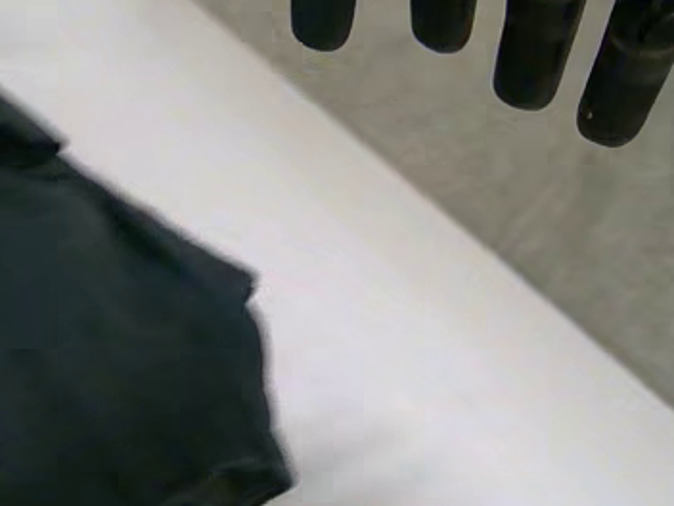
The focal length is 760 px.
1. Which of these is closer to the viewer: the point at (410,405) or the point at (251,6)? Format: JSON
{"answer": "point at (410,405)"}
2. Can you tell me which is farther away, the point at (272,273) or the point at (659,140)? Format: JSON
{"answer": "point at (659,140)"}
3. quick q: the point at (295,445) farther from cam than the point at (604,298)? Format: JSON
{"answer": false}
